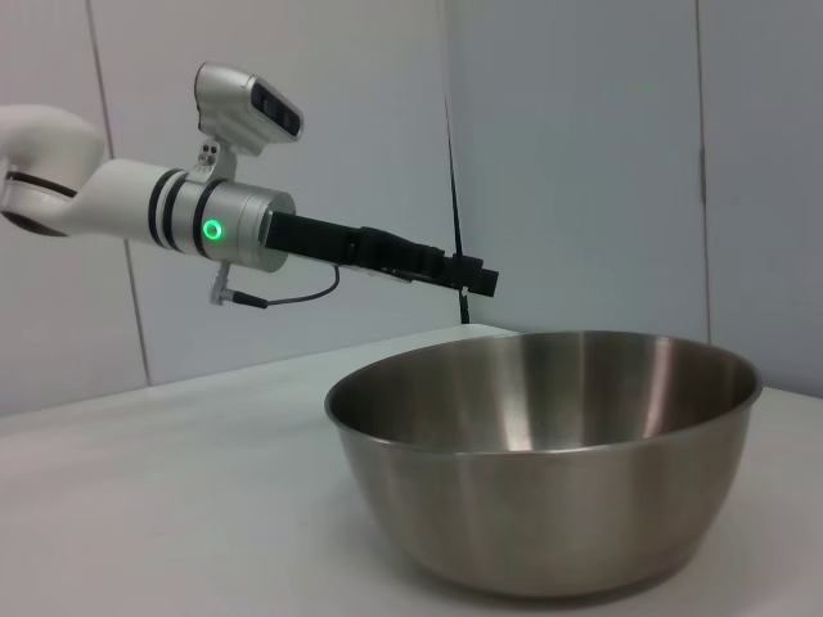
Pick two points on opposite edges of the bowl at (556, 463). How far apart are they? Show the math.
True size ~ 19.8 cm
Opposite edges: (354, 472), (738, 458)
Size in the image = sqrt((738 - 354)**2 + (472 - 458)**2) = 384 px
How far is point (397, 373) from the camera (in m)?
0.539
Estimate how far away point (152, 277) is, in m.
0.898
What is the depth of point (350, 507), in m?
0.546
